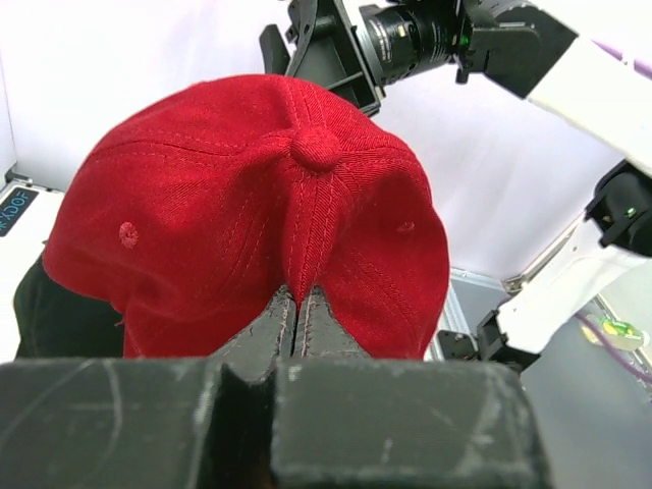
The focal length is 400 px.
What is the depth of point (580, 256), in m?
0.461
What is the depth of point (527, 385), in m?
0.711
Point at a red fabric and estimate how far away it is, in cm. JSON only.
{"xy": [252, 183], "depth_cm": 13.0}
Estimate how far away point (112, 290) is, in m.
0.163
